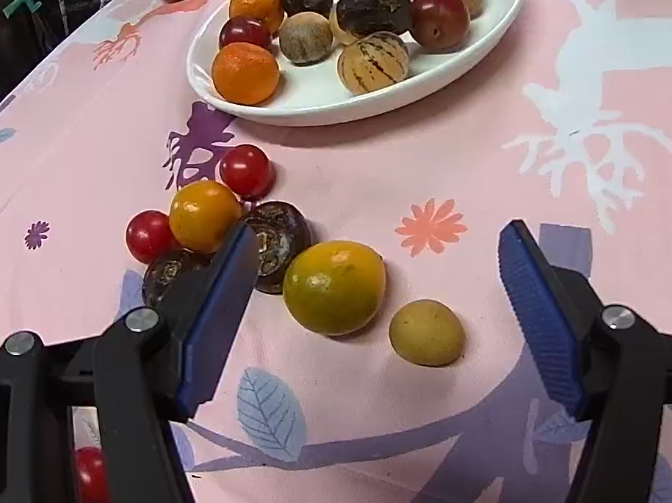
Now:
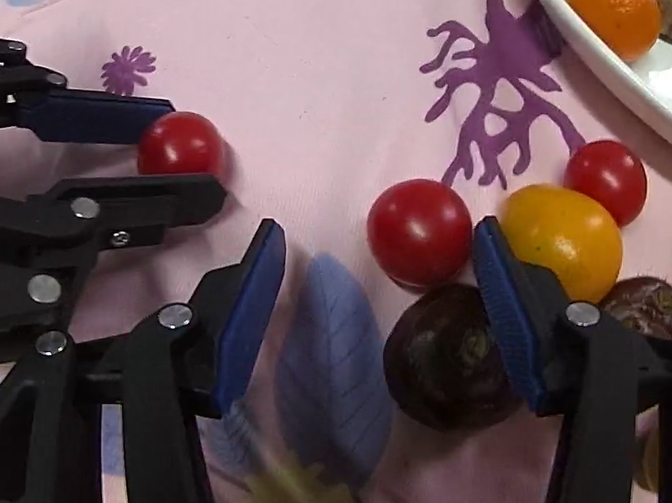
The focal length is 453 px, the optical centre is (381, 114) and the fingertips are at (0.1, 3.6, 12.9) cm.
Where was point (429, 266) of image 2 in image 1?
[149, 247]
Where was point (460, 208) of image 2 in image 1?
[163, 218]
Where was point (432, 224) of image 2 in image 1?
[148, 230]
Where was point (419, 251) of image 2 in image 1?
[145, 243]
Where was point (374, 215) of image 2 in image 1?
[129, 238]
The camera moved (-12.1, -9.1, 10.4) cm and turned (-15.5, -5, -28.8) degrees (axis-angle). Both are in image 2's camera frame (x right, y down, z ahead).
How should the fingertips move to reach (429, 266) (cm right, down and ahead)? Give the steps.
Match in image 1: (149, 247)
Lens distortion: significant, but it mostly cancels in the depth
Corrected for the turn = (149, 247) rotated by (15.5, 5, 28.8) degrees = (193, 12)
Shift in y = 12 - 266 = -254 px
Pixels from centre = 12 - 114 = -102 px
Depth = (focal length * move down - pixels from centre * move ahead) / shift = (453 * (-9.1) - (-102) * 10.4) / (-254) = (-4122.3 - (-1060.8)) / (-254) = -3061.5 / (-254) = 12.1 cm
Right of the camera ~ 1.3 cm
Down from the camera ~ 4.2 cm
Offset = (right, down, depth) - fingertips = (1.3, 4.2, 12.1) - (0.1, 3.6, 12.9) = (1.2, 0.6, -0.8) cm
Would closing now pinch that exact spot? yes
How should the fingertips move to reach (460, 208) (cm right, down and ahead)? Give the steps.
Match in image 1: (163, 218)
Lens distortion: too large to triangulate
Depth by eye ~ 12.4 cm
Right of the camera = (x - centre x) * depth / focal length = (460 - 381) * 12.4 / 453 = 2.2 cm
Down from the camera = (y - centre y) * depth / focal length = (208 - 114) * 12.4 / 453 = 2.6 cm
Offset = (right, down, depth) - fingertips = (2.2, 2.6, 12.4) - (0.1, 3.6, 12.9) = (2.1, -1.0, -0.5) cm
Would closing now pinch that exact spot? maybe
